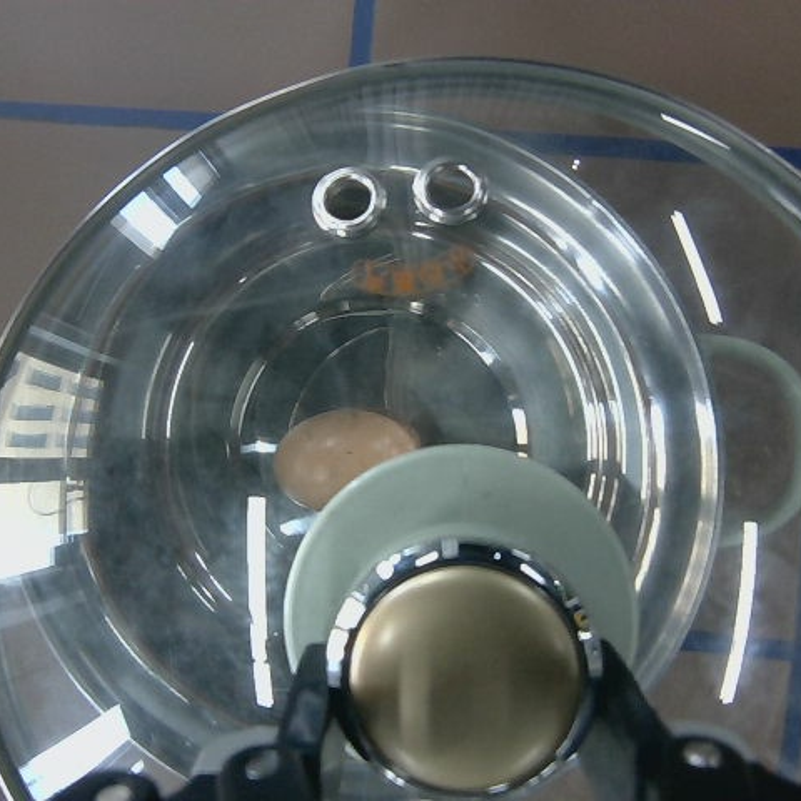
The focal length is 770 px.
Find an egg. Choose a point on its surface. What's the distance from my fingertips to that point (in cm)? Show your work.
Where the fingertips would meet: at (456, 685), depth ≈ 16.0 cm
Egg: at (332, 446), depth ≈ 27.9 cm
Forward = object depth - fingertip depth = 27.9 - 16.0 = 11.9 cm
Right of the fingertips ≈ -3.7 cm
Down from the fingertips ≈ -4.2 cm
Distance = √(forward² + right² + down²) = √(11.9² + (-3.7)² + (-4.2)²) = 13.2 cm
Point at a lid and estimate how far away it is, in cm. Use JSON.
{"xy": [381, 209], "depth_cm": 21.7}
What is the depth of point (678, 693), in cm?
33.8
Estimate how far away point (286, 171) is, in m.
0.201
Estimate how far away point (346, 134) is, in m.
0.195
